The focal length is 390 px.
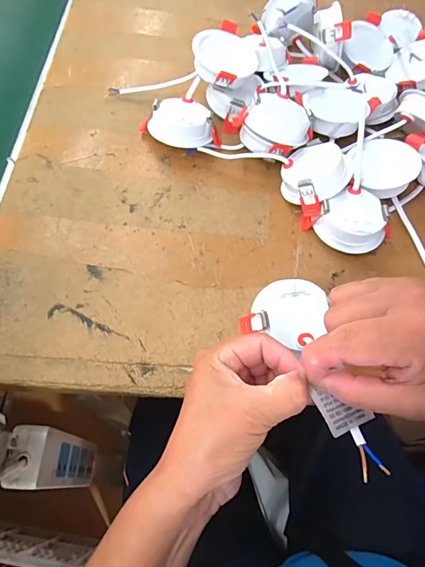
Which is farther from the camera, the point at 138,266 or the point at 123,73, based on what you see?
the point at 123,73

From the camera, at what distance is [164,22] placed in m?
0.534

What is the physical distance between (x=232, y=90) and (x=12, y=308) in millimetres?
321

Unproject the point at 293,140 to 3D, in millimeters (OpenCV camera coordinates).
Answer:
(83, -147, 405)

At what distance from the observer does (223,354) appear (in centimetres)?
24.7

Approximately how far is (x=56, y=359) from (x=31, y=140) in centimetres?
25.3

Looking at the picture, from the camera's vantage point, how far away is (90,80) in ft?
1.527

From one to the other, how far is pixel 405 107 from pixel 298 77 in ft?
0.423

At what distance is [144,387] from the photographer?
321mm

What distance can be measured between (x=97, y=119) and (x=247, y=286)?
257 mm

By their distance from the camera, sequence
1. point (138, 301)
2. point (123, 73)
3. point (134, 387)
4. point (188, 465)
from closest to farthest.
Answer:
point (188, 465) → point (134, 387) → point (138, 301) → point (123, 73)

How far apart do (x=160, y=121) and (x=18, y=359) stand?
0.269m

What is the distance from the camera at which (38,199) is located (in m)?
0.391

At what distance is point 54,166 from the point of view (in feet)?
1.348

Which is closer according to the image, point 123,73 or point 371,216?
point 371,216

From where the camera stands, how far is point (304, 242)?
15.42 inches

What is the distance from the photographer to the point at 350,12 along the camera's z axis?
57.0cm

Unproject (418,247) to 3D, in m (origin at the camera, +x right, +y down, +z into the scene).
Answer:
(0.207, -0.036, 0.394)

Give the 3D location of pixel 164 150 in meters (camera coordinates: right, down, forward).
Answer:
(-0.053, -0.146, 0.434)

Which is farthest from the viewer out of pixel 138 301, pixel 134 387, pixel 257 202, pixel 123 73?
pixel 123 73

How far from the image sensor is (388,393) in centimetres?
21.3

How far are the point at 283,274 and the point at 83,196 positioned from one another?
216 millimetres
